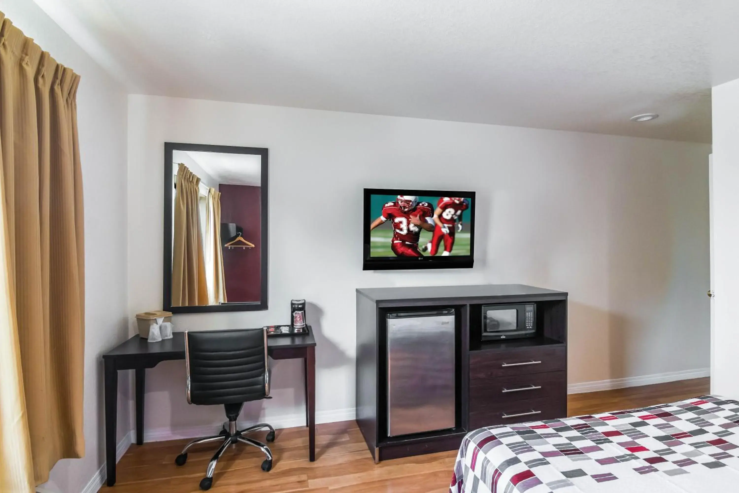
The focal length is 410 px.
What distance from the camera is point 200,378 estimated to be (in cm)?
245

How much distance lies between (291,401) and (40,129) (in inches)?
94.7

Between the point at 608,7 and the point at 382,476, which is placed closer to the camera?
the point at 608,7

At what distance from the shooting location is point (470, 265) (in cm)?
354

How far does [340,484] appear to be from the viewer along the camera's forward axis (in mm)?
2459

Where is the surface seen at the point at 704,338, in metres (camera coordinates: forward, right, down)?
(4.32, 3.55, 0.97)

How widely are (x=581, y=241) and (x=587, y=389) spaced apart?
142cm

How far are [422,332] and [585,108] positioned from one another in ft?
7.13

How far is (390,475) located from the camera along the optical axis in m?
2.56

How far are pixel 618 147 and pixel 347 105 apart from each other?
274cm

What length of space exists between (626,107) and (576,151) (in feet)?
2.43

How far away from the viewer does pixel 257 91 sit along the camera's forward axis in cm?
287

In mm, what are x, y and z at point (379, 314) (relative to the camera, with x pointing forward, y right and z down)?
(2752, 66, 458)

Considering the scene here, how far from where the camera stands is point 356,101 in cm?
305

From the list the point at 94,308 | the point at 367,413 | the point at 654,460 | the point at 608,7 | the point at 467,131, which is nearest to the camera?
the point at 654,460

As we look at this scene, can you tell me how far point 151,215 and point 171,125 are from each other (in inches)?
26.5

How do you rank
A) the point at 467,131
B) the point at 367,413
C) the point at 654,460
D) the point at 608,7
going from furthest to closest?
the point at 467,131 > the point at 367,413 > the point at 608,7 > the point at 654,460

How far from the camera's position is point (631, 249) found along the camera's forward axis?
406 centimetres

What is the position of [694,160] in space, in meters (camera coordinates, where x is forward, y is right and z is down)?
(4.23, 3.38, -0.90)

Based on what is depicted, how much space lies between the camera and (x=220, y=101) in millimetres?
3066

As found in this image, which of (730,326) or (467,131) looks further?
(467,131)

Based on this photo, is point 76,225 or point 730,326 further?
point 730,326

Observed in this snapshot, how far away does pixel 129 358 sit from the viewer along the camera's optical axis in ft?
8.03
